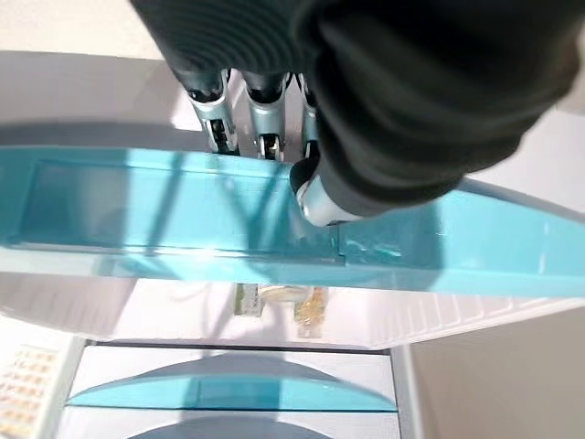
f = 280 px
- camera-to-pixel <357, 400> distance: 37.1 centimetres
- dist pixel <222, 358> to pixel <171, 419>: 8.8 centimetres
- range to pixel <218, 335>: 41.0 centimetres
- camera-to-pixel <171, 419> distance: 34.7 centimetres
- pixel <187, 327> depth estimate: 41.2 centimetres
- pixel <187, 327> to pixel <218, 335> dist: 4.7 centimetres
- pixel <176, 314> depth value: 41.9 centimetres
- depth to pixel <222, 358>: 38.9 centimetres
